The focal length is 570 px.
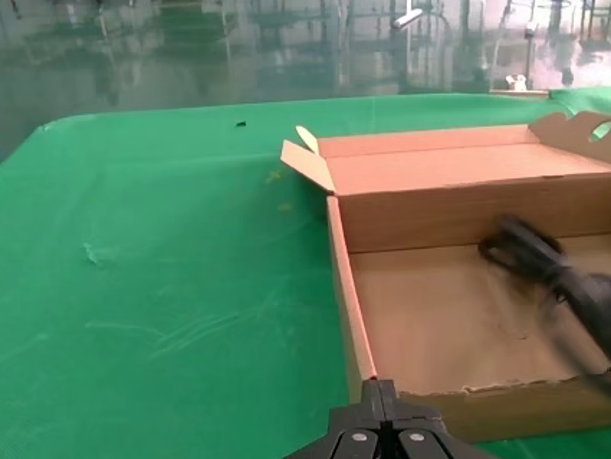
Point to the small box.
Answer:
[465,321]

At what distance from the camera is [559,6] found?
12.364 ft

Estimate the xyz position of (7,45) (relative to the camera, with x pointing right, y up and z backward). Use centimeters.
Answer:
(-193.9, 120.3, -371.6)

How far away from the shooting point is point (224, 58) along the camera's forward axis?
3.231 meters

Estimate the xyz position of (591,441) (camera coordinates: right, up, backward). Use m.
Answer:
(0.150, -0.111, -0.291)

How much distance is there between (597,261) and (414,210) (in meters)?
0.147

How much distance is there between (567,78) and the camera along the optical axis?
268.4cm

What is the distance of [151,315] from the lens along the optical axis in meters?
0.411

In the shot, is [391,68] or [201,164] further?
[391,68]

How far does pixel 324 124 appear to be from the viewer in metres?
0.693

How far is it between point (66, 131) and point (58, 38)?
357.0 centimetres

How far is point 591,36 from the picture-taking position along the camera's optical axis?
322.3cm

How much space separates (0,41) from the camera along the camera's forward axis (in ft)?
12.546

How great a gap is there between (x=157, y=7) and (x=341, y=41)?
5.905ft

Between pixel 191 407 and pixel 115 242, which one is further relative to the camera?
pixel 115 242

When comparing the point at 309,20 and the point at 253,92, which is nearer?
the point at 253,92

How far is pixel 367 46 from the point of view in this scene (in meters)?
3.272

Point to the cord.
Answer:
(594, 305)

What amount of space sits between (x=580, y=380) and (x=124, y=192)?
45.2cm
